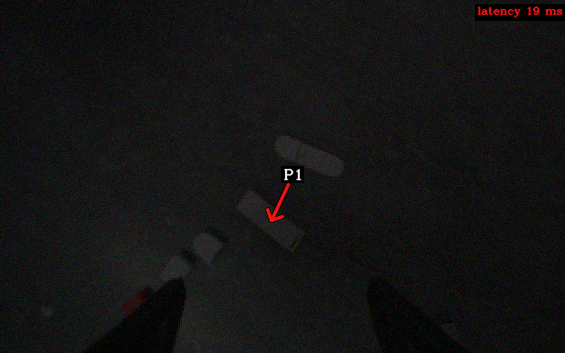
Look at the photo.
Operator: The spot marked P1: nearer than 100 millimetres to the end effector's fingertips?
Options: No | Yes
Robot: Yes
